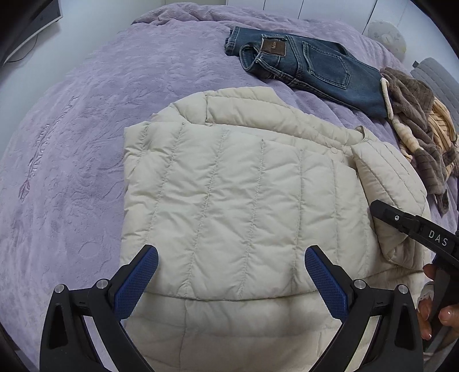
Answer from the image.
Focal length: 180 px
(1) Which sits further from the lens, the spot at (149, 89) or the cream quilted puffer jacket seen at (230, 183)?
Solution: spot at (149, 89)
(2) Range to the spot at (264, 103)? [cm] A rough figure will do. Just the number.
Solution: 19
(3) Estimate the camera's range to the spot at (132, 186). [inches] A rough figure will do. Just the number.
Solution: 6
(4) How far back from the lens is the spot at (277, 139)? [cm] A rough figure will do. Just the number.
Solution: 18
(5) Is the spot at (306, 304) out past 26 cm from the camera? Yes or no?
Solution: no
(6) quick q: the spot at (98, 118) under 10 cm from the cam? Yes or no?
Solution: no
